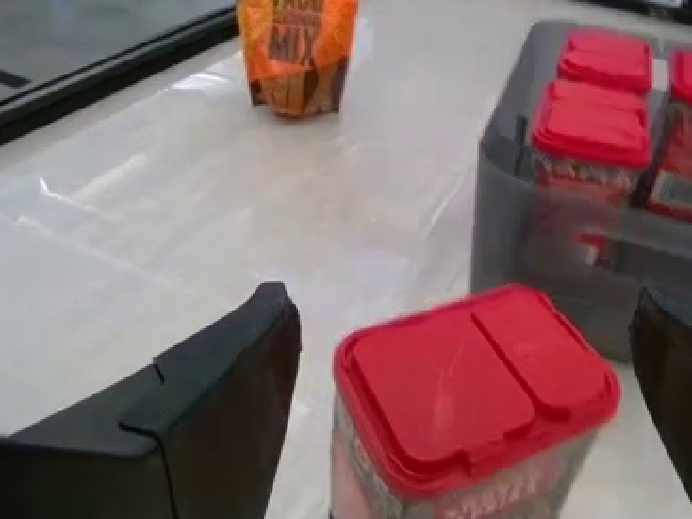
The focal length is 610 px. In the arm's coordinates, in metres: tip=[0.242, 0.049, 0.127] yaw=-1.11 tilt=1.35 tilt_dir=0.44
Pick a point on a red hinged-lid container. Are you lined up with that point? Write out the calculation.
Red hinged-lid container: pixel (479, 412)
Going straight down, the gripper lands at: (433, 470)
Error right in the picture ≈ 0.010 m
Error up in the picture ≈ 0.014 m
Picture right, in the arm's axes = (cos(yaw), sin(yaw)) = (cos(-1.11), sin(-1.11)) = (0.445, -0.896)
Picture up, in the arm's axes = (-sin(yaw), cos(yaw)) = (0.896, 0.445)
Move = error right × picture right + error up × picture up = 0.010 × (0.445, -0.896) + 0.014 × (0.896, 0.445) = (0.017, -0.003) m
New position = tip + move = (0.242, 0.049) + (0.017, -0.003) = (0.259, 0.046) m
Length of the move = √(0.017² + (-0.003)²) = 0.017 m
Lined up (within 0.02 m)? 0.017 < 0.02, so yes
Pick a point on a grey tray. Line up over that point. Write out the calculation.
Grey tray: pixel (626, 250)
Going straight down, the gripper lands at: (433, 470)
Error right in the picture ≈ 0.081 m
Error up in the picture ≈ 0.112 m
Picture right, in the arm's axes = (cos(yaw), sin(yaw)) = (cos(-1.11), sin(-1.11)) = (0.445, -0.896)
Picture up, in the arm's axes = (-sin(yaw), cos(yaw)) = (0.896, 0.445)
Move = error right × picture right + error up × picture up = 0.081 × (0.445, -0.896) + 0.112 × (0.896, 0.445) = (0.136, -0.023) m
New position = tip + move = (0.242, 0.049) + (0.136, -0.023) = (0.378, 0.026) m
Length of the move = √(0.136² + (-0.023)²) = 0.138 m
Lined up before moving (within 0.02 m)? 0.138 ≥ 0.02, so no
